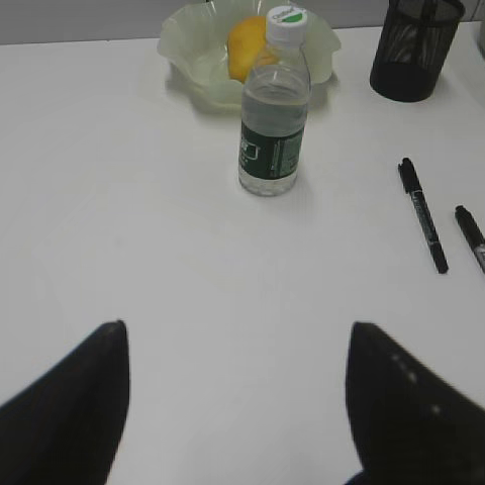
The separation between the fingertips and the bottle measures 12.7 inches.
